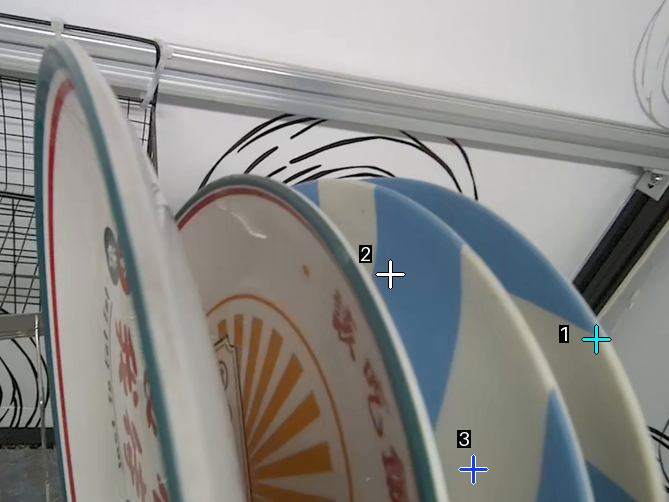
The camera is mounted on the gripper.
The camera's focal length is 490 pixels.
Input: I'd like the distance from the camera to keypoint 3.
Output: 12.5 cm.
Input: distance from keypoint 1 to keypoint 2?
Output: 5.1 cm.
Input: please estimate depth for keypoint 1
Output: 13.1 cm.
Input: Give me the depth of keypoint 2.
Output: 15.0 cm.
